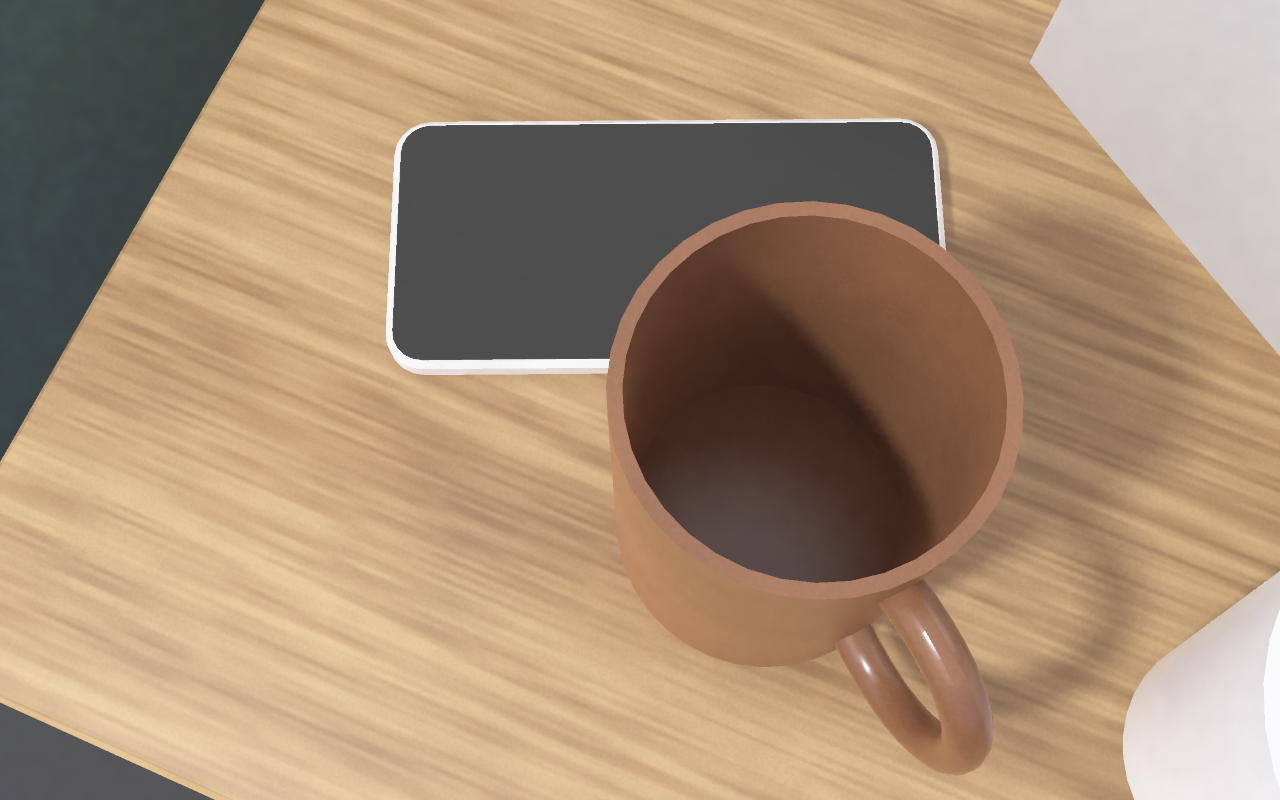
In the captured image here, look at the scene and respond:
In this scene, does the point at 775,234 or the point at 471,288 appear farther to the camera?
the point at 471,288

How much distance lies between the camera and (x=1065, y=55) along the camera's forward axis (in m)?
0.38

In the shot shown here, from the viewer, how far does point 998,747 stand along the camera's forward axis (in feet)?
1.12

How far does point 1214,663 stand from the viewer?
0.27 metres

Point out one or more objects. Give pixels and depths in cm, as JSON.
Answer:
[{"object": "mug", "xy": [815, 452], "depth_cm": 35.9}]

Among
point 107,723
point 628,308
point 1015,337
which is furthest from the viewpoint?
point 1015,337

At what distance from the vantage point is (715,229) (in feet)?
0.86

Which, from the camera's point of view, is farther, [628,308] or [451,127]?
[451,127]

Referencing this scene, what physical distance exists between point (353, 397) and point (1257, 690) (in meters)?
0.23

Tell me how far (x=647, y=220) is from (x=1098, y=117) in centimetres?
13.1

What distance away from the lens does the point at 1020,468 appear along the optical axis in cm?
36.2

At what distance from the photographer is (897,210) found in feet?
1.23

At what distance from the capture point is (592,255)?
1.218ft

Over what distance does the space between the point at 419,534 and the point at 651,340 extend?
0.352 ft

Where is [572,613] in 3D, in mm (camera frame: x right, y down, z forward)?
(-17, 55, 351)

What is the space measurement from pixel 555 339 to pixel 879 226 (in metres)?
0.12

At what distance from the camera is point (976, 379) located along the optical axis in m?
0.27

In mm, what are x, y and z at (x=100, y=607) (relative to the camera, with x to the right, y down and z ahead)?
(-139, 53, 351)
